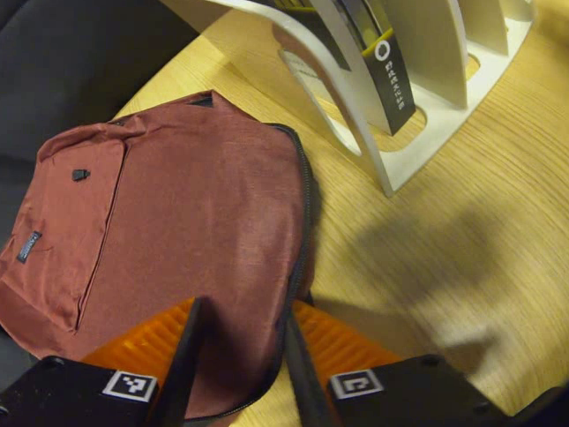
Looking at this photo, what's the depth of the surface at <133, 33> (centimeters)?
33.4 centimeters

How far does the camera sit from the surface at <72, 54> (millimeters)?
302 millimeters

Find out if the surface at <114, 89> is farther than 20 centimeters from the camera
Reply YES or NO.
YES

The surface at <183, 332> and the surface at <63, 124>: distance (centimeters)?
55.0 centimeters

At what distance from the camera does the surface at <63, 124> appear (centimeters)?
39.9 centimeters

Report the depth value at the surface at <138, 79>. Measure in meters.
0.416 meters

